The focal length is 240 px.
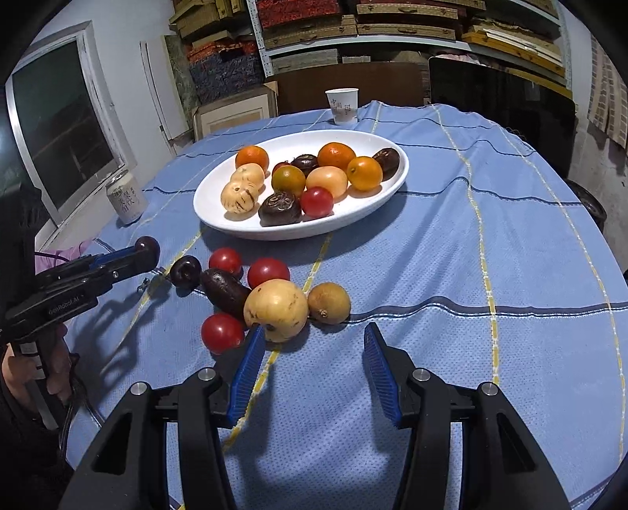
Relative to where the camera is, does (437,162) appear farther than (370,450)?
Yes

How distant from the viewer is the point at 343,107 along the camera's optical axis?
43.7 cm

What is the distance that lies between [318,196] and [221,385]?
177 mm

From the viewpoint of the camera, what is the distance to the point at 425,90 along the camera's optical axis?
93.1cm

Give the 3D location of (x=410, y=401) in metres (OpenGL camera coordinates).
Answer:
(0.031, -0.044, -0.067)

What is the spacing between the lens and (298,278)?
0.192 meters

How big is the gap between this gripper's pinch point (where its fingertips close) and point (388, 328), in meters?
0.048

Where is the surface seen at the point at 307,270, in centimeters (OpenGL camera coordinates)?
(-0.6, -0.3, -19.7)

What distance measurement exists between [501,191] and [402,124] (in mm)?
306

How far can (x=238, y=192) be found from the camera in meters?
0.233

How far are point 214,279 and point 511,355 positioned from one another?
0.683 ft

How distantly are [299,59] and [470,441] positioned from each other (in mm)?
1585

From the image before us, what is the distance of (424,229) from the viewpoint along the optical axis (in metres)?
0.199

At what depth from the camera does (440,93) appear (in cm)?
189.3

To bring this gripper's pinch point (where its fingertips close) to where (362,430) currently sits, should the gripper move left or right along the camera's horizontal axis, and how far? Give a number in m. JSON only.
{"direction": "right", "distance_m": 0.024}

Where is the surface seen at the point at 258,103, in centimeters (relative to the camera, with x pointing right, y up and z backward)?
(-33.6, 96.9, -116.3)

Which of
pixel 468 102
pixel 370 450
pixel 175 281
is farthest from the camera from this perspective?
pixel 468 102

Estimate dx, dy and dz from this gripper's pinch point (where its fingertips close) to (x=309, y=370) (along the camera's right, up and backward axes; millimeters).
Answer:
(-4, -27, -11)

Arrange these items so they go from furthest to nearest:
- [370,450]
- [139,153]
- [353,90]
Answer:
[139,153]
[353,90]
[370,450]

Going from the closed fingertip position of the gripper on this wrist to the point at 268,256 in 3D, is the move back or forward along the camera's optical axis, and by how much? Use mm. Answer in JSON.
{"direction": "forward", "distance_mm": 87}

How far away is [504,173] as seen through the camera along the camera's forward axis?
25.0 cm

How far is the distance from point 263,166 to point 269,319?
0.757 feet

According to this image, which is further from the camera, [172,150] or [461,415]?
[172,150]

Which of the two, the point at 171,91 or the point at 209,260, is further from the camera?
the point at 171,91

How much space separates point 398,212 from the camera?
0.747 feet

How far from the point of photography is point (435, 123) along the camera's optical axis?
1.376 ft

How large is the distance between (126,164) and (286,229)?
154.4 centimetres
